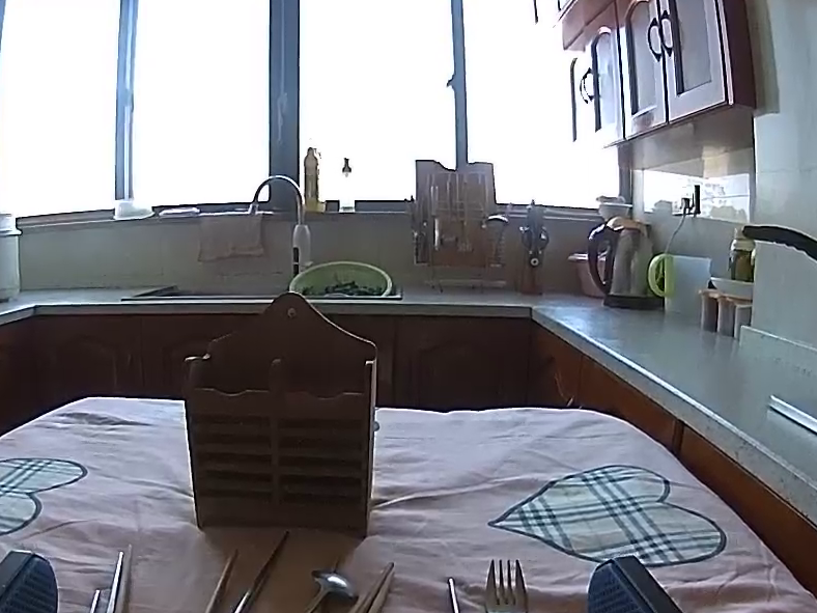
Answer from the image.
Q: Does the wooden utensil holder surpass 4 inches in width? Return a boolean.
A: true
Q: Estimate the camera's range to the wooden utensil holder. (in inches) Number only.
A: 19.3
